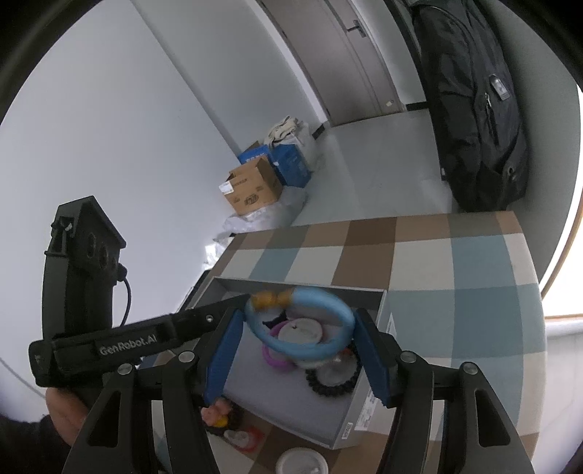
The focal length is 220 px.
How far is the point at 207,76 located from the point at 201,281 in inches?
51.52

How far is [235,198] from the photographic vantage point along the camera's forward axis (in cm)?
115.4

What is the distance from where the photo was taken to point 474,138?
0.778 ft

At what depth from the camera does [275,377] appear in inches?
7.20

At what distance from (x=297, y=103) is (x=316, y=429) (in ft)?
7.766

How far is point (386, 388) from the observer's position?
60 millimetres

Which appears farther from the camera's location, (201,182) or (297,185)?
(297,185)

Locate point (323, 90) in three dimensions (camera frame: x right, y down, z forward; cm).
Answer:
(27.5, -174.1, 193.6)

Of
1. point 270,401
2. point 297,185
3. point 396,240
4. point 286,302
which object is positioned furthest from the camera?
point 297,185

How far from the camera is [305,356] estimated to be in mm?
104

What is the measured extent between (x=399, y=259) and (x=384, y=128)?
6.211 feet

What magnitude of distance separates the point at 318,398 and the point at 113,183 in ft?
3.606

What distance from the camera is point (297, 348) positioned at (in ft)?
0.354

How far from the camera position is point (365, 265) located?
0.768 ft

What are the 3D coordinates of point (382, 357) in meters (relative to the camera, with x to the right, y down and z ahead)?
(0.031, 0.038, 0.071)

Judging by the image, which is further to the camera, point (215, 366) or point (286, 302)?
point (286, 302)

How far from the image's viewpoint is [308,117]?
202.3 cm

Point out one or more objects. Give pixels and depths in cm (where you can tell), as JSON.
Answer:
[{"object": "white lid", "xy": [301, 463]}, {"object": "grey open box", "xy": [356, 411], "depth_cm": 9.5}, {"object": "black beaded bracelet", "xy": [330, 388]}, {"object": "pink ring", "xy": [276, 362]}, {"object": "blue hair ring", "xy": [328, 350]}]
